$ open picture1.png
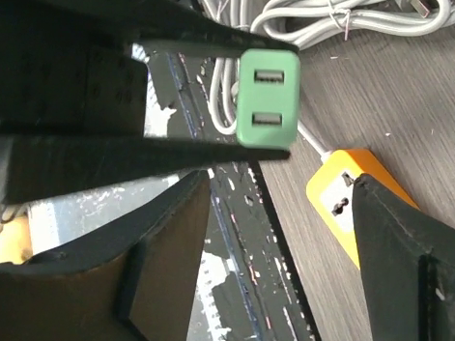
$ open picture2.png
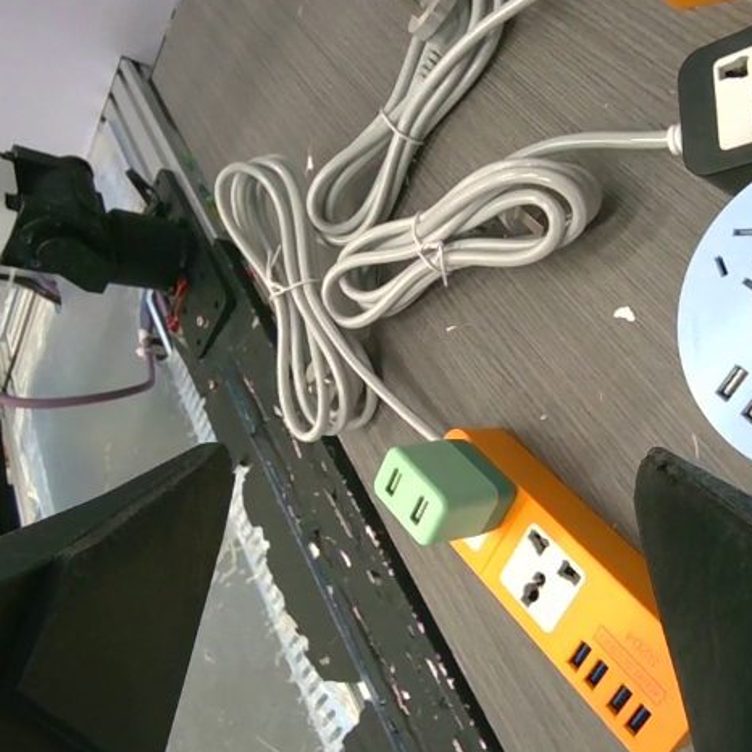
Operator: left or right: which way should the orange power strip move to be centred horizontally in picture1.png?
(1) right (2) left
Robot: 2
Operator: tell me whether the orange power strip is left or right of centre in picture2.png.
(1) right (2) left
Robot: 1
